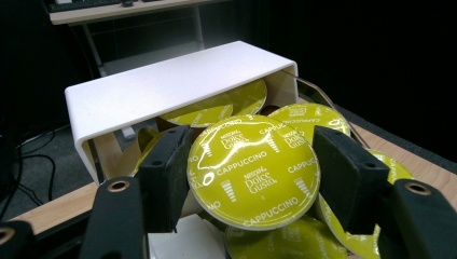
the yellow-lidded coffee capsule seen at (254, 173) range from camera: 8.5 cm
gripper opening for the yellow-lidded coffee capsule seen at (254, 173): 4.9 cm
